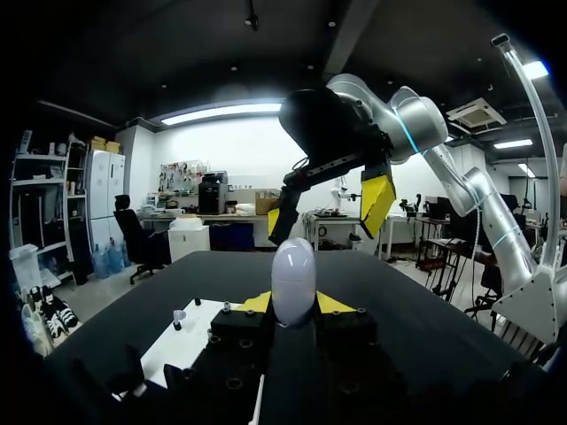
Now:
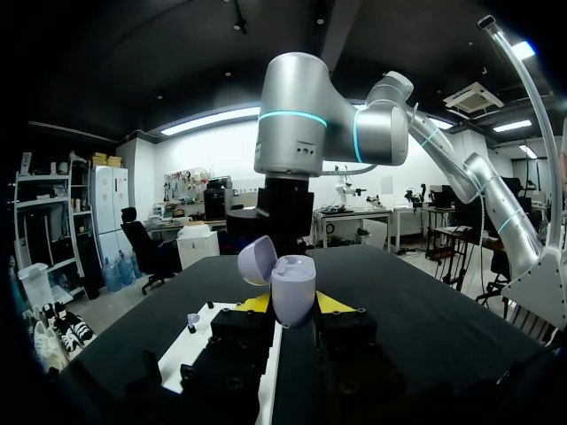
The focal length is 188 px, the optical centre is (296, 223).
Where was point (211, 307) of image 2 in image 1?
[198, 304]
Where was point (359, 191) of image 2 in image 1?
[354, 196]
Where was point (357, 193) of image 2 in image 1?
[352, 198]
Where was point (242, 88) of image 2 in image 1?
[247, 84]
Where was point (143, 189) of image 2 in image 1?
[138, 178]
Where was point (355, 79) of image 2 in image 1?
hidden
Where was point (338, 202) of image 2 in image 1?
[333, 206]
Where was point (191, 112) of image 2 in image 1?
[194, 103]
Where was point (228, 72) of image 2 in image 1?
[234, 66]
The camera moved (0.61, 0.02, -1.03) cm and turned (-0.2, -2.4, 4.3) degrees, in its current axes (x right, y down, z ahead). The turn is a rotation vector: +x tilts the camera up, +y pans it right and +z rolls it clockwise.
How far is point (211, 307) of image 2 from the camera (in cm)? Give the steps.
Same point in image 1: (198, 304)
Lens distortion: too large to triangulate
Depth ≈ 30.0 cm
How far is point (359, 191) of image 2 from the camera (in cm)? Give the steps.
Same point in image 1: (354, 196)
Lens distortion: small
Without the rotation = (354, 196) rotated by (0.2, 2.4, -4.3) degrees = (361, 190)
Shift in x = 361 - 359 = 2 px, too small to triangulate
Depth ≈ 259.5 cm
